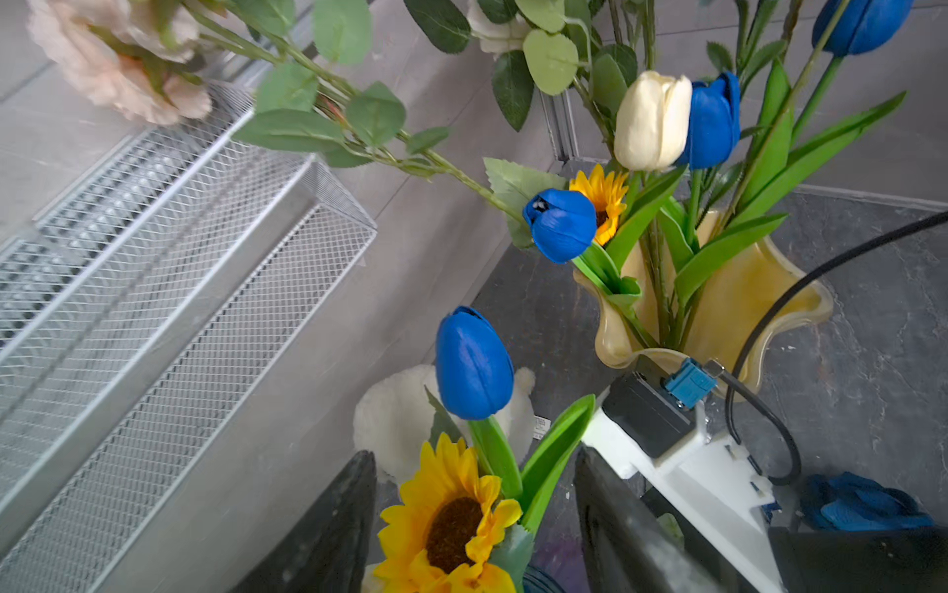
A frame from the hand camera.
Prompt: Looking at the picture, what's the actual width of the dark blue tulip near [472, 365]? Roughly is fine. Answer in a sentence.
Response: In reality, the dark blue tulip near [472, 365] is 29 millimetres wide.

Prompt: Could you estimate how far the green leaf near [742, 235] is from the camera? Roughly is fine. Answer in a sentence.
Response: The camera is separated from the green leaf near [742, 235] by 203 millimetres.

